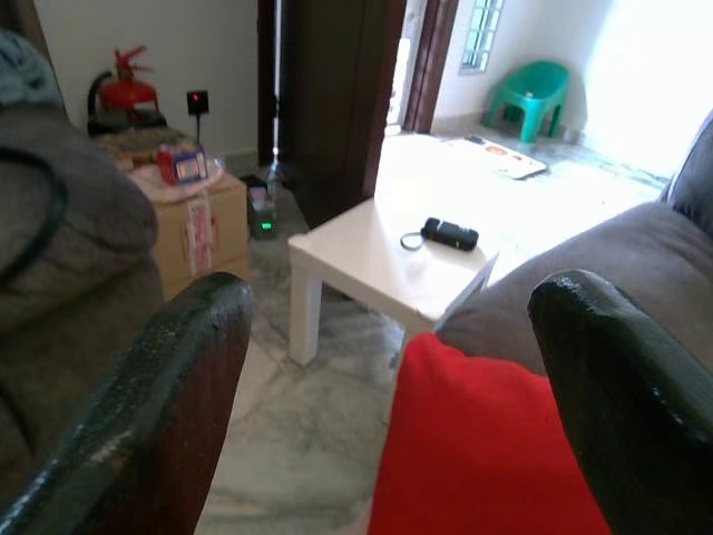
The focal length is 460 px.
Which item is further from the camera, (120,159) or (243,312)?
(120,159)

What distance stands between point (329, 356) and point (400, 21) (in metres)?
0.775

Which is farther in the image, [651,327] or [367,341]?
[367,341]

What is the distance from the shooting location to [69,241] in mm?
515

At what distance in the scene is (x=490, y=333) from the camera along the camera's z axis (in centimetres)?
44.1

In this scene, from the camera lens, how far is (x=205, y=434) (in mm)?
73

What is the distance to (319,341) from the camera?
1.172 m

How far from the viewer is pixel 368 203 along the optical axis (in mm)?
1092

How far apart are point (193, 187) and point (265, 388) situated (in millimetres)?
475

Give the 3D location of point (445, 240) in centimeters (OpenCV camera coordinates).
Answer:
(18.6, -6.2, 97.4)

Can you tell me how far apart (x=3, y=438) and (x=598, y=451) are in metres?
0.747

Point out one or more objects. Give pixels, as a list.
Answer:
- red pillow [479, 446]

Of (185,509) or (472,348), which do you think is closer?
(185,509)

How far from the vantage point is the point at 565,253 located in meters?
0.590

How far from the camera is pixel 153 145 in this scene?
0.961 metres

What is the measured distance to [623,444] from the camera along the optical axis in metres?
0.068

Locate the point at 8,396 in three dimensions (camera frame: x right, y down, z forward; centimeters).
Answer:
(-45.3, 16.4, 57.9)

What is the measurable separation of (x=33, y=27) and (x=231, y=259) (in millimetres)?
738
